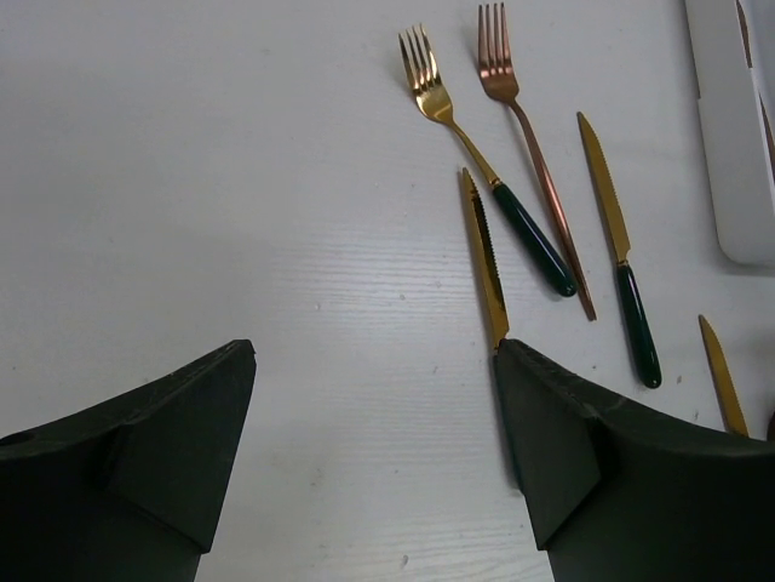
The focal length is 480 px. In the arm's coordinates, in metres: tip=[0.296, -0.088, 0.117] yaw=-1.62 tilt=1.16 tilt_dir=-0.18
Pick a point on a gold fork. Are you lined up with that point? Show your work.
Gold fork: at (497, 69)
Going straight down, the gripper lands at: (319, 376)
Error right in the image ≈ 0.110 m
Error up in the image ≈ 0.205 m
Image right, in the arm's axes = (cos(yaw), sin(yaw)) = (cos(-1.62), sin(-1.62)) = (-0.049, -0.999)
Image up, in the arm's axes = (-sin(yaw), cos(yaw)) = (0.999, -0.049)
Move = error right × image right + error up × image up = 0.110 × (-0.049, -0.999) + 0.205 × (0.999, -0.049) = (0.199, -0.120) m
New position = tip + move = (0.296, -0.088) + (0.199, -0.120) = (0.495, -0.208) m
Length of the move = √(0.199² + (-0.120)²) = 0.232 m
Lined up (within 0.02 m)? 0.232 ≥ 0.02, so no
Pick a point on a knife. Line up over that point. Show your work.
Knife: at (642, 344)
Going straight down, the gripper lands at: (319, 376)
Error right in the image ≈ 0.210 m
Error up in the image ≈ 0.024 m
Image right, in the arm's axes = (cos(yaw), sin(yaw)) = (cos(-1.62), sin(-1.62)) = (-0.049, -0.999)
Image up, in the arm's axes = (-sin(yaw), cos(yaw)) = (0.999, -0.049)
Move = error right × image right + error up × image up = 0.210 × (-0.049, -0.999) + 0.024 × (0.999, -0.049) = (0.014, -0.211) m
New position = tip + move = (0.296, -0.088) + (0.014, -0.211) = (0.310, -0.299) m
Length of the move = √(0.014² + (-0.211)²) = 0.211 m
Already lined up (within 0.02 m)? 0.211 ≥ 0.02, so no
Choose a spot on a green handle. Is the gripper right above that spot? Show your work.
Green handle: at (541, 251)
Going straight down, the gripper lands at: (319, 376)
Error right in the image ≈ 0.134 m
Error up in the image ≈ 0.079 m
Image right, in the arm's axes = (cos(yaw), sin(yaw)) = (cos(-1.62), sin(-1.62)) = (-0.049, -0.999)
Image up, in the arm's axes = (-sin(yaw), cos(yaw)) = (0.999, -0.049)
Move = error right × image right + error up × image up = 0.134 × (-0.049, -0.999) + 0.079 × (0.999, -0.049) = (0.072, -0.138) m
New position = tip + move = (0.296, -0.088) + (0.072, -0.138) = (0.368, -0.226) m
Length of the move = √(0.072² + (-0.138)²) = 0.156 m
Lined up (within 0.02 m)? 0.156 ≥ 0.02, so no
